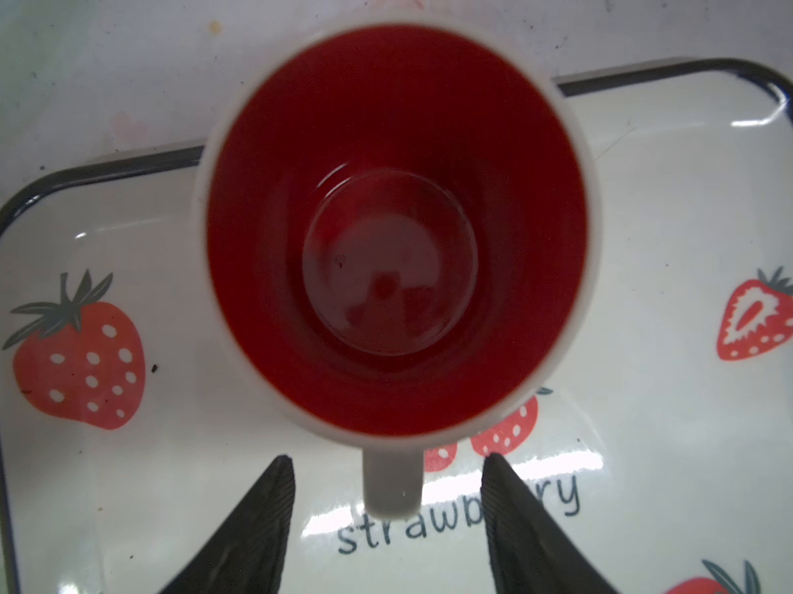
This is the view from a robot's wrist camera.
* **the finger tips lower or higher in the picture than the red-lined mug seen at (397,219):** Lower
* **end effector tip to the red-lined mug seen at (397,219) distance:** 9 centimetres
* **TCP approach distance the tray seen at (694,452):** 4 centimetres
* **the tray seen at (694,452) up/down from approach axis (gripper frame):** 4 centimetres down
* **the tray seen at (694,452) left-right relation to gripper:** Right
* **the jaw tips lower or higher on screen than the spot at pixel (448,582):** Higher
